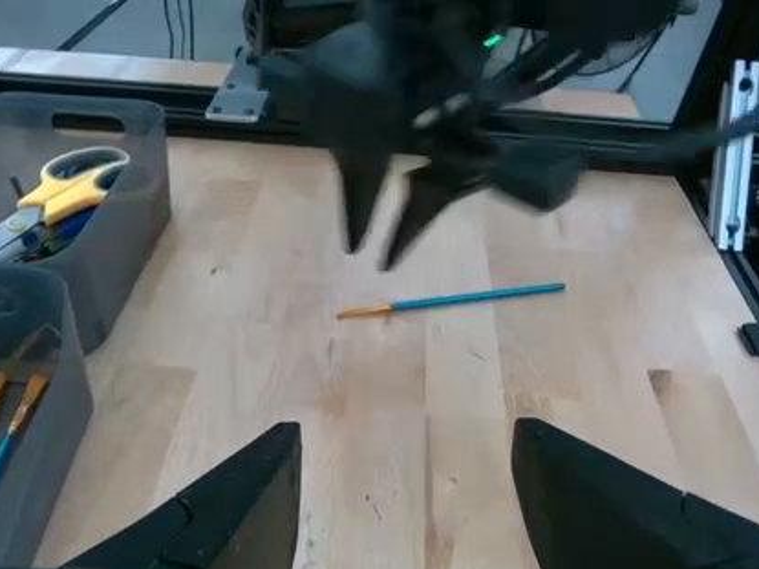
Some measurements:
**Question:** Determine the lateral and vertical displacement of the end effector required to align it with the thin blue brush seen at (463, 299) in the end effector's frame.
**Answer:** right: 2.7 inches, down: 2.4 inches

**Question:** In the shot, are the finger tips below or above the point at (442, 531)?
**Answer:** above

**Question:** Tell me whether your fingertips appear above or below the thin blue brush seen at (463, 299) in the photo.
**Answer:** below

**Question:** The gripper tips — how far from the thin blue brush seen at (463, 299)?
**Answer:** about 12.3 inches

